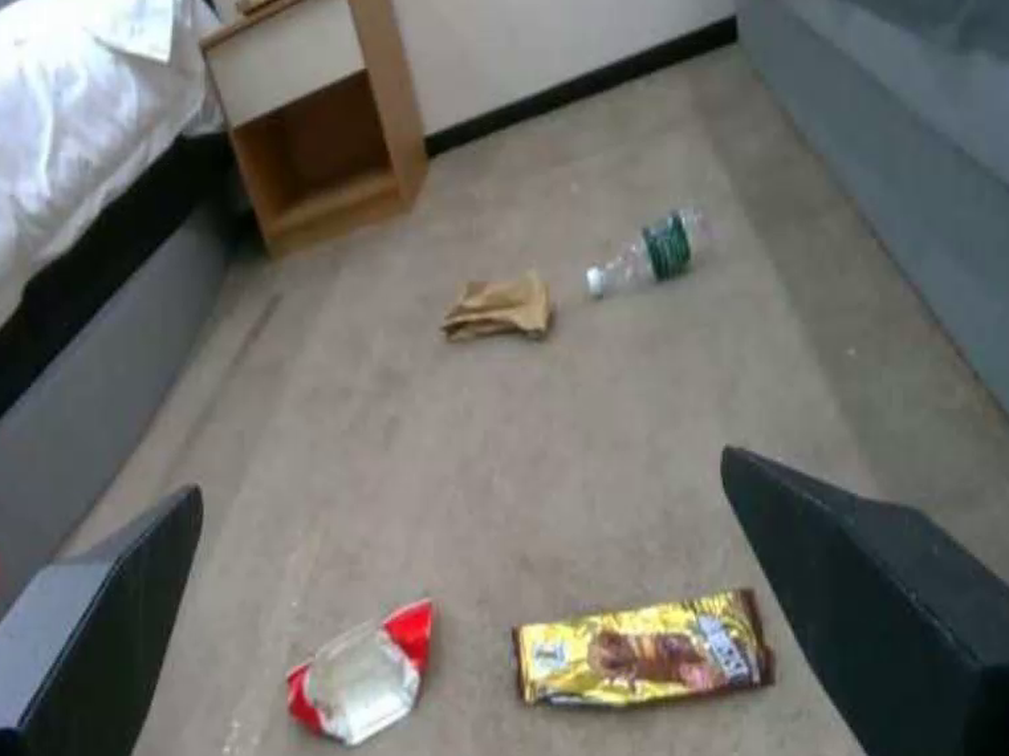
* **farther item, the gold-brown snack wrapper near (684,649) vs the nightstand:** the nightstand
